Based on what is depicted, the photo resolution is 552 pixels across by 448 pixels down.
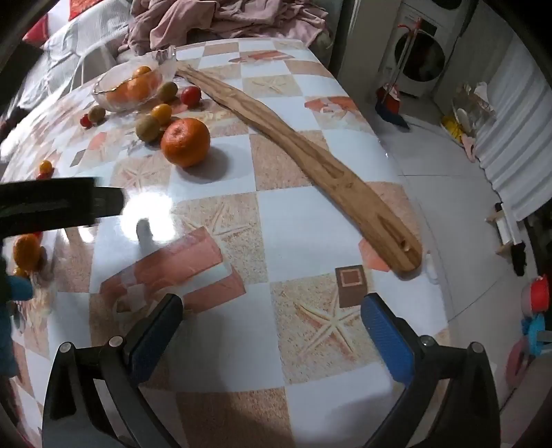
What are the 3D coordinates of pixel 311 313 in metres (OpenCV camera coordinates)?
(0.023, 0.045, 0.114)

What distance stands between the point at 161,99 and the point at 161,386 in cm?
27.5

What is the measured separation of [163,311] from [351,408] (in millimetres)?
121

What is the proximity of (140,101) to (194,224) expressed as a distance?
19.7 cm

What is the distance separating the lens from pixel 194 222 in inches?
5.29

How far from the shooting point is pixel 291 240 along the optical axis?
0.132 meters

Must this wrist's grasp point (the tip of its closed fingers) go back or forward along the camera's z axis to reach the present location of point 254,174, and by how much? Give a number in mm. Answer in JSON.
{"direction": "forward", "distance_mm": 22}

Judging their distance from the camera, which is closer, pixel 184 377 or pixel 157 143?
pixel 184 377

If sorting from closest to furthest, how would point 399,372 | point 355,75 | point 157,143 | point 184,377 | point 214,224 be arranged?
point 399,372 → point 184,377 → point 214,224 → point 157,143 → point 355,75

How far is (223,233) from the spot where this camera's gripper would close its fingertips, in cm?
4.9

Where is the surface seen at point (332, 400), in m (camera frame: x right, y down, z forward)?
(0.036, 0.097, 0.092)

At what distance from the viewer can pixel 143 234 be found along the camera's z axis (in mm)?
129

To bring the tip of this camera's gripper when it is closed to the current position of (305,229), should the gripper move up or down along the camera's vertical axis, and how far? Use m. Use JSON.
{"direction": "up", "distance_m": 0.040}

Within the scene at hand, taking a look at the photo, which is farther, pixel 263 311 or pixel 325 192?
pixel 325 192

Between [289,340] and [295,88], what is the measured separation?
0.830 ft

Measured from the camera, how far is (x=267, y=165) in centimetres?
15.6

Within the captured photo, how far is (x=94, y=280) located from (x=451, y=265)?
1185 millimetres

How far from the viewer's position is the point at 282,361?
103 millimetres

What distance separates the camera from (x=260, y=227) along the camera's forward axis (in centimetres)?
13.4

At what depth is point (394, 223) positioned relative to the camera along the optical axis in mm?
126

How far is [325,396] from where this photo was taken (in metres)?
0.093

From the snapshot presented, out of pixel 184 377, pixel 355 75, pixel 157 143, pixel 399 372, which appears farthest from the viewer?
pixel 355 75

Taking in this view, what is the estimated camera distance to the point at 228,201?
141mm

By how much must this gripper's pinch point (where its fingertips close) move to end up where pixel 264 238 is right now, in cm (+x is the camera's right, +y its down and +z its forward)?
(-0.5, -3.4, 0.3)

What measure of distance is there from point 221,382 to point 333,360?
6.5cm

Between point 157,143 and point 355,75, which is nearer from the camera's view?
point 157,143

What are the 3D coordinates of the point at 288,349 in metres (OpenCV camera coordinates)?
(0.010, 0.064, 0.106)
